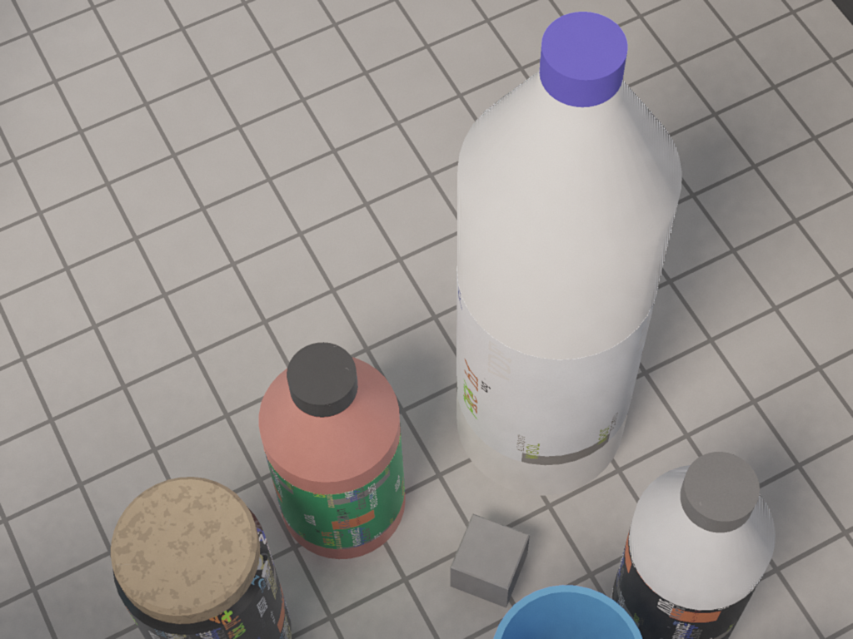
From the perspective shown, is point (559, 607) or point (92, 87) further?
point (92, 87)

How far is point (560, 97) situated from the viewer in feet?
1.78

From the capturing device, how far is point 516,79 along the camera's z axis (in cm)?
91.5

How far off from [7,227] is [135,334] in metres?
0.10

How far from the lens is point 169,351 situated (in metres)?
0.83

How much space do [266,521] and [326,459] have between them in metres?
0.12

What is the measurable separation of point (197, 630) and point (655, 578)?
194mm

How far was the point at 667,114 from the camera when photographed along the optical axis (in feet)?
2.96

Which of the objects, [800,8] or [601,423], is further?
[800,8]

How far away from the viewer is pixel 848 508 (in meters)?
0.78

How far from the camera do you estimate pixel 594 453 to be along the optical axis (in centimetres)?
75.8

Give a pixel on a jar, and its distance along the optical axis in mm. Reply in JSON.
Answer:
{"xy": [197, 565], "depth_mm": 632}

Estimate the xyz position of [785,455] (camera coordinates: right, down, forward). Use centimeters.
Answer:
(18.6, 7.1, 79.8)

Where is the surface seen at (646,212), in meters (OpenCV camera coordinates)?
(0.083, -0.040, 0.583)

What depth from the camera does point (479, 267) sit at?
62.0 cm

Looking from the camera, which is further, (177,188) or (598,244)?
(177,188)

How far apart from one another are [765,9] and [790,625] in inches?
15.16

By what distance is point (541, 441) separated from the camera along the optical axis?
72.9 centimetres
